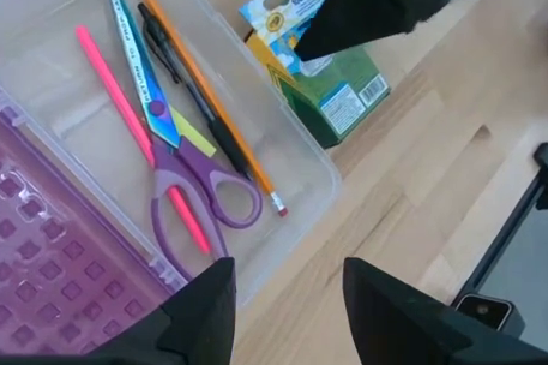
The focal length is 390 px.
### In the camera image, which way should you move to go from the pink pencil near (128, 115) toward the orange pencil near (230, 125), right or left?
Right.

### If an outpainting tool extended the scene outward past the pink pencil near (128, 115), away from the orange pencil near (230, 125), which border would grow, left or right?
Left.

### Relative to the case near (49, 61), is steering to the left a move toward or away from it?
Toward.

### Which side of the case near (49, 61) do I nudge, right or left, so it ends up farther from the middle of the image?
Right.

